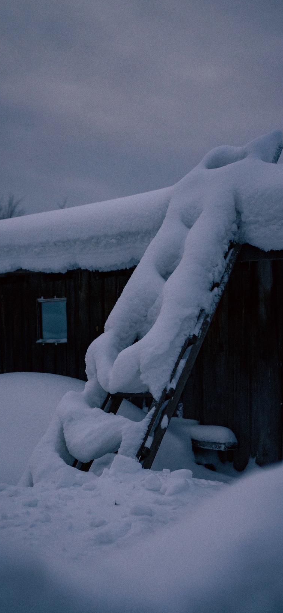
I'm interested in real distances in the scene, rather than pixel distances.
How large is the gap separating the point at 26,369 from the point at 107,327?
327cm

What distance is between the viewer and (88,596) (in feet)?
3.27

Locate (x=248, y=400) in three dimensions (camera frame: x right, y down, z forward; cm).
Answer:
(126, 111, 486)

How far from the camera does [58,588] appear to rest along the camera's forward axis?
3.31 ft

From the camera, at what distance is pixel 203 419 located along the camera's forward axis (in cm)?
513

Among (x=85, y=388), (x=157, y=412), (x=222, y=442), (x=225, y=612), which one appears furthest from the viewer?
(x=222, y=442)

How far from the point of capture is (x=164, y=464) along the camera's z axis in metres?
4.37

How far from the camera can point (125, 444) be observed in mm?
2912

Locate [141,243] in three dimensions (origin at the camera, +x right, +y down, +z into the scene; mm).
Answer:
(-2, -753, 5038)

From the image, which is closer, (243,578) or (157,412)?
(243,578)

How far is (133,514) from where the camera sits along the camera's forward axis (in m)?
1.93

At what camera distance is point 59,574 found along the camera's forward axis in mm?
1091

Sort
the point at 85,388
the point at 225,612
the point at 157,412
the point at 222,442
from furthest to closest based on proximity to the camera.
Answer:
the point at 222,442 → the point at 85,388 → the point at 157,412 → the point at 225,612

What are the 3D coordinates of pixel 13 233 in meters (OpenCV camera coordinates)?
(-1.86, -1.05, 6.07)

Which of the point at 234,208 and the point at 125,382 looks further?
the point at 234,208

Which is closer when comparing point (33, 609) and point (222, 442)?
point (33, 609)

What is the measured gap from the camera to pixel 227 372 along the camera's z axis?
5028mm

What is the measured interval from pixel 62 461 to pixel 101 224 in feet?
10.2

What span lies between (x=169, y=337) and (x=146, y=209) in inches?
85.5

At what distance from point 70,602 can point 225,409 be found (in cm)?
425

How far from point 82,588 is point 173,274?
2.87 metres

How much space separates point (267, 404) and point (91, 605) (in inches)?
162

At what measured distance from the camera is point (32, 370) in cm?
661
